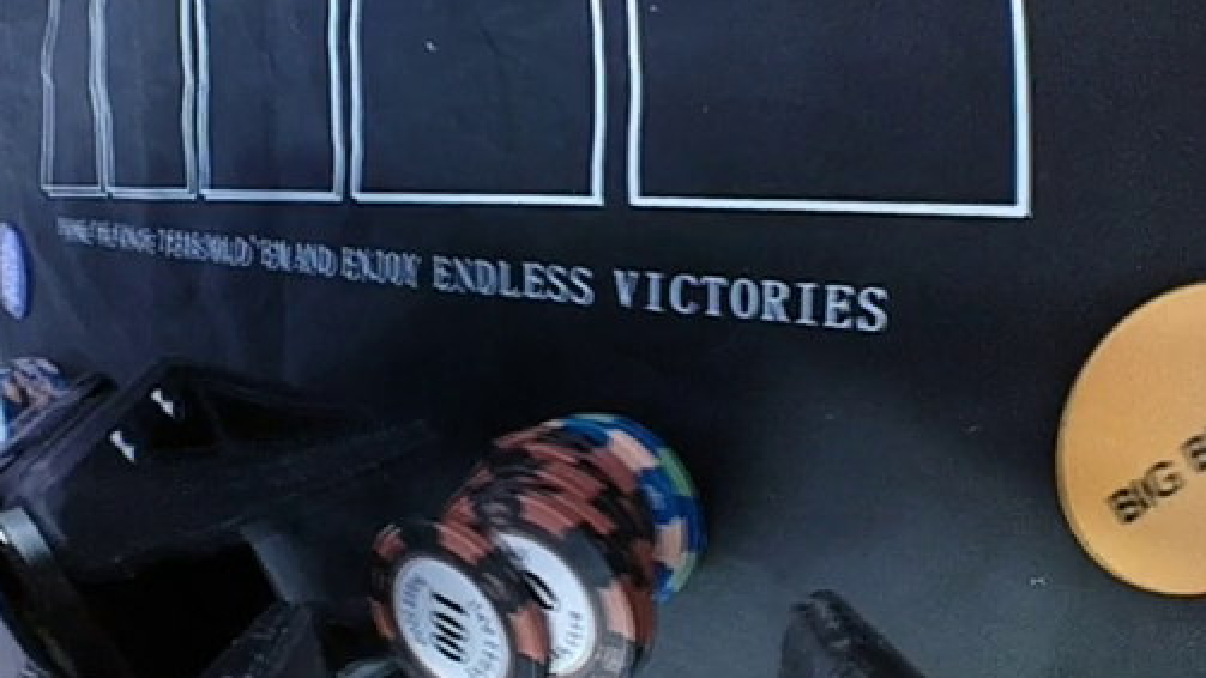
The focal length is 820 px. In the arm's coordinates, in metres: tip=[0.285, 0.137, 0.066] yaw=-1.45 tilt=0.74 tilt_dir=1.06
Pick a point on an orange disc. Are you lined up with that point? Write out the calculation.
Orange disc: pixel (1185, 413)
Where the gripper would land if lowered vertically: (640, 577)
Offset right in the picture ≈ 0.076 m
Offset up in the picture ≈ 0.022 m
Picture right, in the arm's axes = (cos(yaw), sin(yaw)) = (cos(-1.45), sin(-1.45)) = (0.121, -0.993)
Picture up, in the arm's axes = (-sin(yaw), cos(yaw)) = (0.993, 0.121)
Move = offset right × picture right + offset up × picture up = 0.076 × (0.121, -0.993) + 0.022 × (0.993, 0.121) = (0.031, -0.073) m
New position = tip + move = (0.285, 0.137) + (0.031, -0.073) = (0.316, 0.064) m
Distance to move = √(0.031² + (-0.073)²) = 0.079 m
Lined up (within 0.02 m)? 0.079 ≥ 0.02, so no
